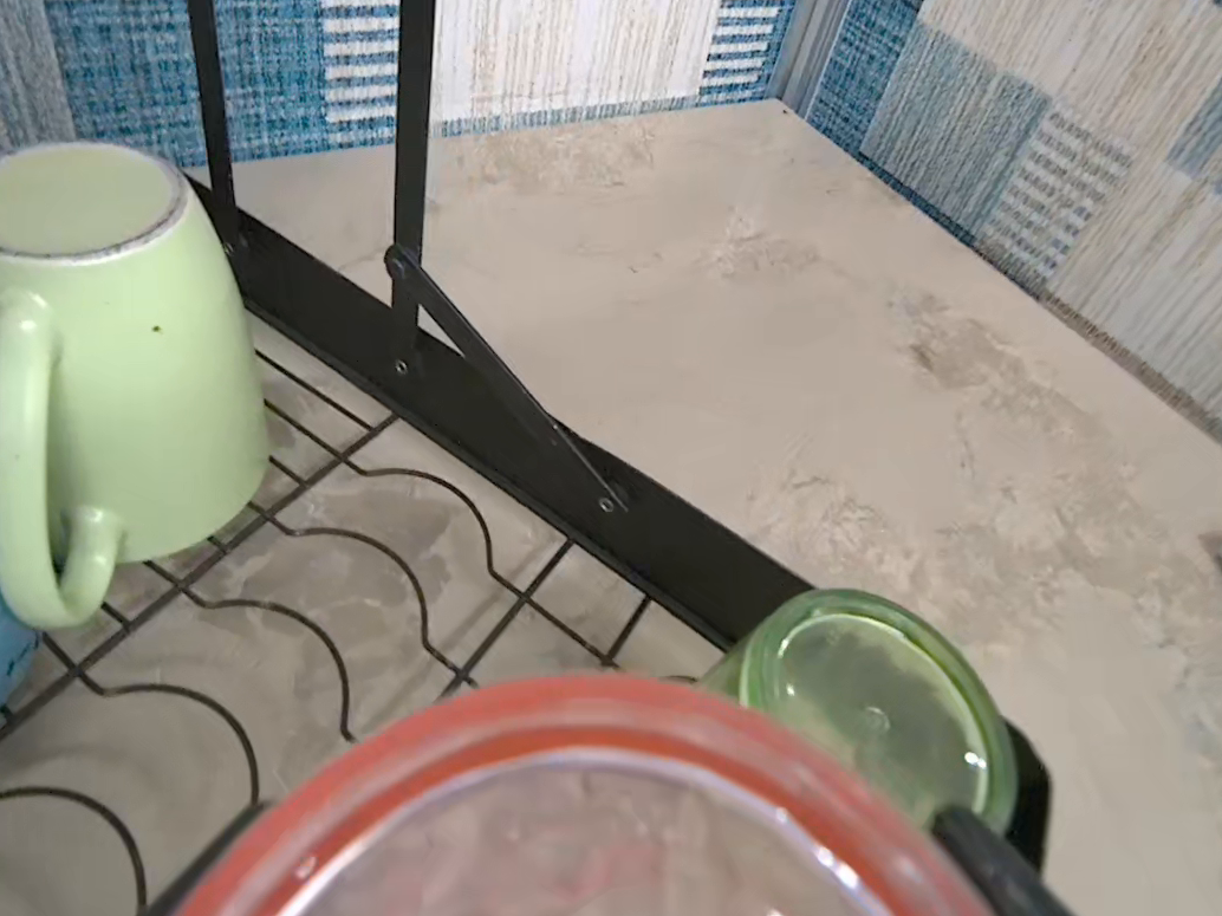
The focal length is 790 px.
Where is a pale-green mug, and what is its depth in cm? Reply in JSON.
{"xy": [93, 316], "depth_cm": 20.2}
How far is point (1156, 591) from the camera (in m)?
0.394
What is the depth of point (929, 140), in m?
0.650
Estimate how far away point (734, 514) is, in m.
0.360
